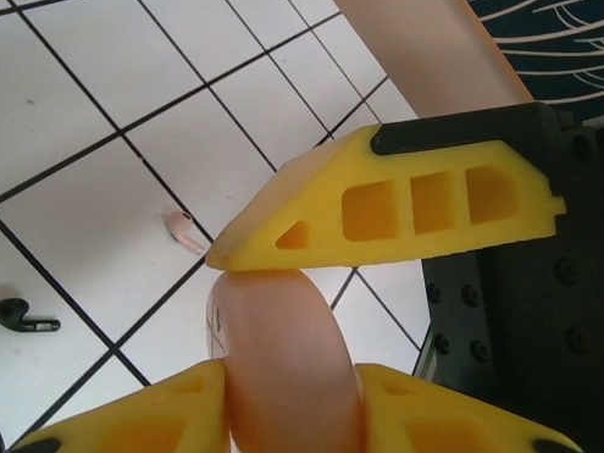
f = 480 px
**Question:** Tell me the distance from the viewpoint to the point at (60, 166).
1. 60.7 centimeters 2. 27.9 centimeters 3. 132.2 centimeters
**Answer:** 2

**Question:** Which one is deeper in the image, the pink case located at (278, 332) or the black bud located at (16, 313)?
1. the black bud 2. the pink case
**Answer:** 1

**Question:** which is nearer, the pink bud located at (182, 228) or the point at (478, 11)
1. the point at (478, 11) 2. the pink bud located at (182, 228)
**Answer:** 2

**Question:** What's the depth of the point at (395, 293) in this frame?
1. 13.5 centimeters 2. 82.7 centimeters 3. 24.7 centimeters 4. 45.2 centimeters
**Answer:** 4

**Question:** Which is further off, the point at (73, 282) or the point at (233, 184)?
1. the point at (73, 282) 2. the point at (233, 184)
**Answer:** 2

